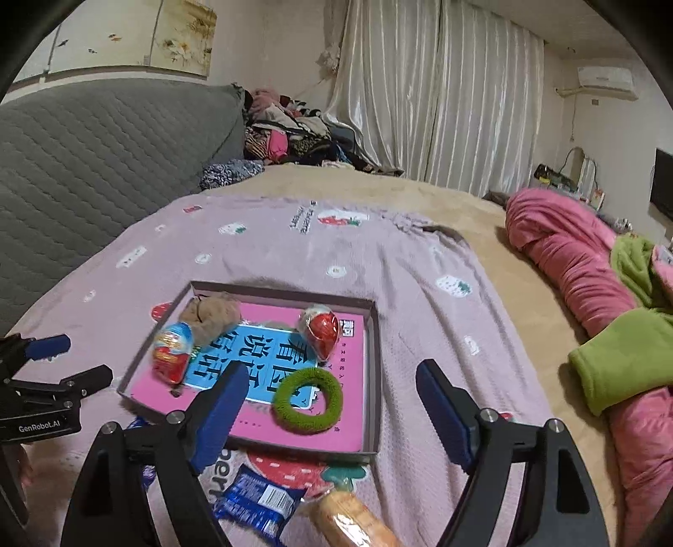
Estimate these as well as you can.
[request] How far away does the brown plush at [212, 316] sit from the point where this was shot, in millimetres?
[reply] Around 308 millimetres.
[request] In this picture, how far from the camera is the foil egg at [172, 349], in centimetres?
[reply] I'd estimate 25.7 centimetres.
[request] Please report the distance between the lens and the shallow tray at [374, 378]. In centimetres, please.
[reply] It's about 29.0 centimetres away.
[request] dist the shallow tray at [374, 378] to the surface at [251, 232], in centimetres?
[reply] approx 44.6 centimetres
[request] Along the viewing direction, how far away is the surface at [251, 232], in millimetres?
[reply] Roughly 575 millimetres.
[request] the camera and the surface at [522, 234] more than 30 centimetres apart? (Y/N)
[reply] Y.
